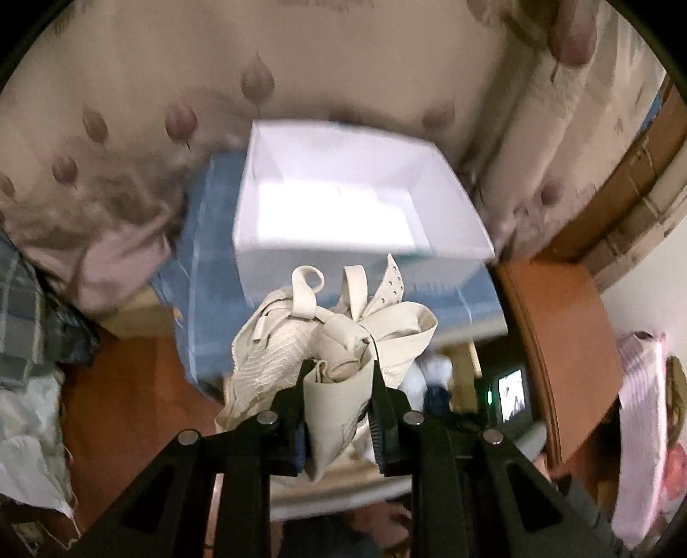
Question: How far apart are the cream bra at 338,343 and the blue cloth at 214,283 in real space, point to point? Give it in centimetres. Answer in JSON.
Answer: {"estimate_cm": 24.7}

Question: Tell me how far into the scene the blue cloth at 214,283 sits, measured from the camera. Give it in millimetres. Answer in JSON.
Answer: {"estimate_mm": 309}

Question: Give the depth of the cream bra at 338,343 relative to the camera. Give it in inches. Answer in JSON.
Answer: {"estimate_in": 4.8}

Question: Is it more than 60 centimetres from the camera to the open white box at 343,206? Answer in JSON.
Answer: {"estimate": false}

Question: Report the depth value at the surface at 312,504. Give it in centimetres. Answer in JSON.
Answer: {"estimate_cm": 24.0}

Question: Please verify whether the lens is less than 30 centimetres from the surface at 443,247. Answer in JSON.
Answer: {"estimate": false}

